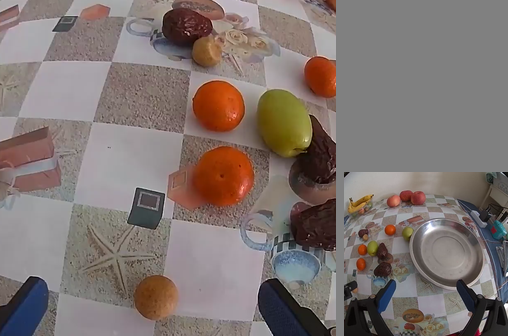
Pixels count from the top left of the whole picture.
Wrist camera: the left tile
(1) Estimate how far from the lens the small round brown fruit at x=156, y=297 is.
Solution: 133 mm
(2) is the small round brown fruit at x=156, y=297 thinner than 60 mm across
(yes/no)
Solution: Yes
